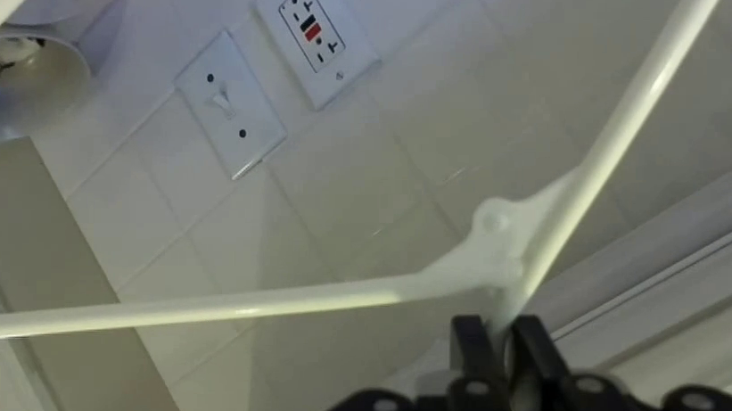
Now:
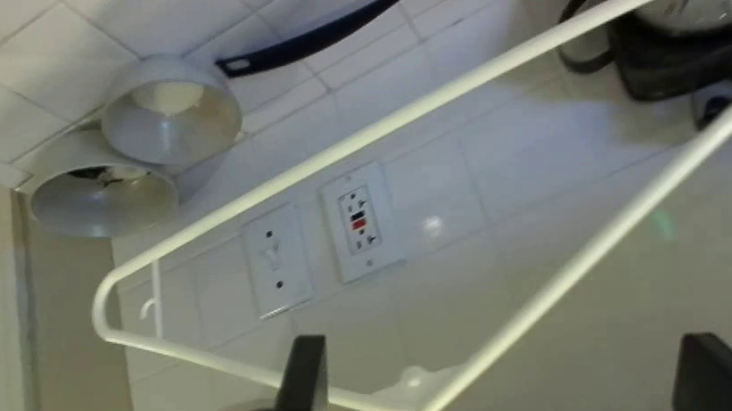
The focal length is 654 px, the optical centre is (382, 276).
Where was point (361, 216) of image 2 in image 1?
[312, 21]
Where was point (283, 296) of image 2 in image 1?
[250, 145]
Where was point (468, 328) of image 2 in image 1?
[476, 118]
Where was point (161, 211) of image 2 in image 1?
[75, 88]
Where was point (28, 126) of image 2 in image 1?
out of view
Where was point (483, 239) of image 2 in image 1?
[467, 4]
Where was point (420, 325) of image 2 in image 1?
[419, 132]
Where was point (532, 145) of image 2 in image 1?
out of view
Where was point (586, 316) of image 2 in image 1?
[614, 60]
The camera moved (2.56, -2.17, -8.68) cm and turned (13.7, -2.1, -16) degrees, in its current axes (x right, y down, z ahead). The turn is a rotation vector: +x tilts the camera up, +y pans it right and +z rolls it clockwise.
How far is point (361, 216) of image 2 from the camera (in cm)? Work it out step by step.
In image 1: (312, 21)
Lens distortion: small
Corrected for the turn = (312, 21) rotated by (-13.7, 2.1, 16) degrees = (387, 182)
Parallax in y = 182 - 216 = -34 px
Pixels from centre = 182 - 276 = -94 px
Depth = (focal length * move down - pixels from centre * move ahead) / parallax = (654 * (-2.17) - (-94) * (-8.68)) / (-34) = (-1419.18 - 815.92) / (-34) = -2235.1 / (-34) = 65.7 cm
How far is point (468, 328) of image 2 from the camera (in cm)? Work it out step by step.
In image 1: (476, 118)
Lens distortion: small
Corrected for the turn = (476, 118) rotated by (-13.7, 2.1, 16) degrees = (516, 309)
Parallax in x = 516 - 468 = 48 px
Pixels from centre = 516 - 382 = 134 px
Depth = (focal length * move right - pixels from centre * move ahead) / parallax = (654 * 2.56 - 134 * (-8.68)) / 48 = (1674.24 - (-1163.12)) / 48 = 2837.36 / 48 = 59.1 cm
